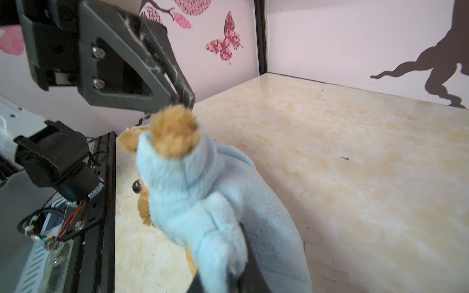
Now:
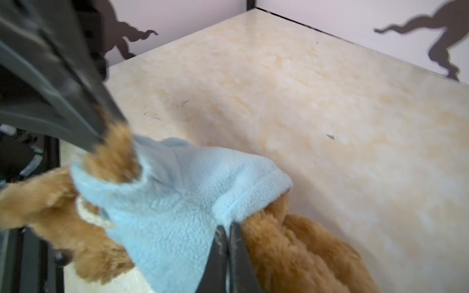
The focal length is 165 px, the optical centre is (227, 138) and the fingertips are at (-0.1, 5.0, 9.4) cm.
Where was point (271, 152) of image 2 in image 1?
[292, 174]
